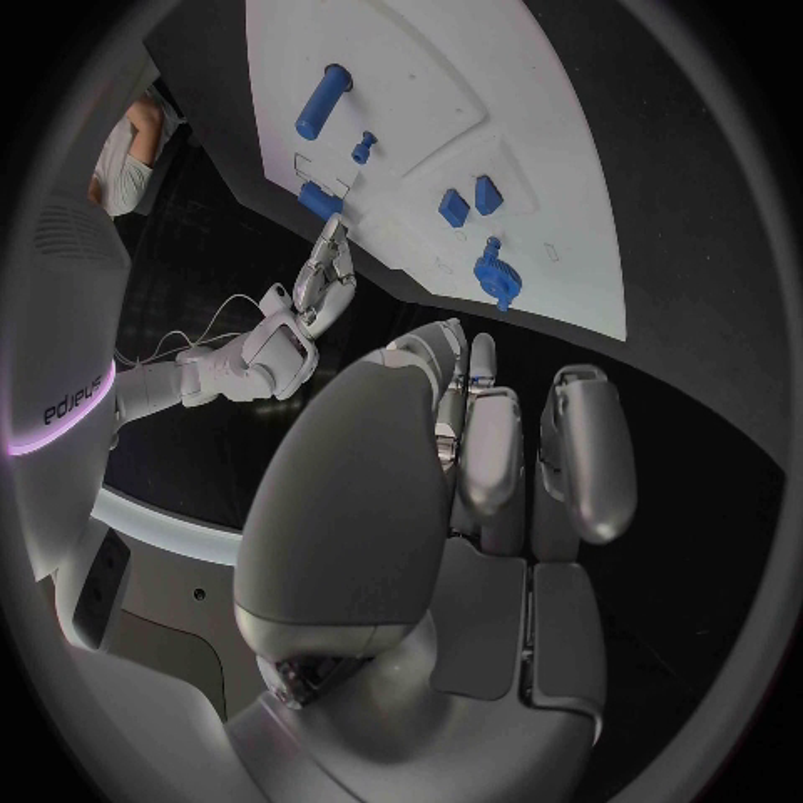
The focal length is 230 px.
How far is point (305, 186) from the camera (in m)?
0.236
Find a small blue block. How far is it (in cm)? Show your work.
Location: (452, 208)
Edges: (443, 196), (464, 220)
Size in the image = sqrt((464 - 443)**2 + (220 - 196)**2) = 32 px
Real size ~ 2.4 cm
Distance = focal length * real size / size in the image = 230 * 2.4 / 32 = 17.2 cm
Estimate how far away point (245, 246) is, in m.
0.624
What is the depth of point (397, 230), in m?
0.277
